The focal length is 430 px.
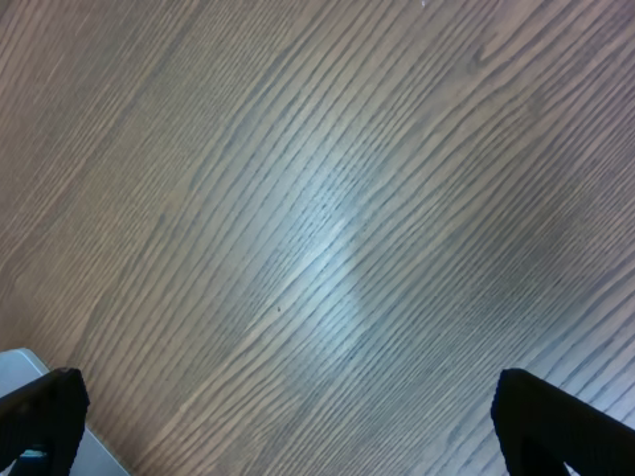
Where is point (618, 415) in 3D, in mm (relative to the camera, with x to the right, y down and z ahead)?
(203, 121, 306)

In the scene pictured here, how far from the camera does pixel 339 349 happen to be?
1.111 feet

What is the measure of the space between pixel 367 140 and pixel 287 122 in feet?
0.212

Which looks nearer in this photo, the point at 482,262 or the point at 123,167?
the point at 482,262

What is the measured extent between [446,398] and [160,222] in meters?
0.269

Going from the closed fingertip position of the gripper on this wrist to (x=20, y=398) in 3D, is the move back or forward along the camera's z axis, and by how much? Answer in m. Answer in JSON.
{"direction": "back", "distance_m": 0.021}

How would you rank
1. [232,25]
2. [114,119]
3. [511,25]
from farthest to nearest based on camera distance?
[114,119] > [232,25] > [511,25]

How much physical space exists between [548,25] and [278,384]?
0.329m

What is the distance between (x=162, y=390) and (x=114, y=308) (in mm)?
85

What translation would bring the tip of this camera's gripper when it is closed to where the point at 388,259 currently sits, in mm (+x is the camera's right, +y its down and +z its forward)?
(60, -18, 235)

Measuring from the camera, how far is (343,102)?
1.087ft

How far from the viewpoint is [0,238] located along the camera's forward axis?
396 millimetres

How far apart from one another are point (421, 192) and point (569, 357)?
0.153 meters

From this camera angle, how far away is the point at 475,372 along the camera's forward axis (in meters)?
0.322

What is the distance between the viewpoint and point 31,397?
75 millimetres

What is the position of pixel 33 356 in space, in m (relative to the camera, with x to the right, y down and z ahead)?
(-0.273, 0.114, 0.390)

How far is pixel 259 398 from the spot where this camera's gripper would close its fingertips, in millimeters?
279

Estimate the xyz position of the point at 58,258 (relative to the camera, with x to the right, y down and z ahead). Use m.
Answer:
(-0.243, 0.019, 0.384)

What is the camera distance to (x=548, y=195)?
30.9cm

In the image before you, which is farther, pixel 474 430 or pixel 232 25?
pixel 232 25

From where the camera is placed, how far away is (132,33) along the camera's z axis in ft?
1.186

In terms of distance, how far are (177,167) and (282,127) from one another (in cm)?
9.7

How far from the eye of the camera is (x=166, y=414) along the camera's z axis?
36.9cm

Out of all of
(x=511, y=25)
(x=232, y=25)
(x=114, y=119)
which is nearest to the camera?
(x=511, y=25)

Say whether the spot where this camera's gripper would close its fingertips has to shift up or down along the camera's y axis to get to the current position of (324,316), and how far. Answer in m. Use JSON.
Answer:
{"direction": "down", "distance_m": 0.028}

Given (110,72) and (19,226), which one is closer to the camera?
(110,72)

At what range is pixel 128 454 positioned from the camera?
37.8cm
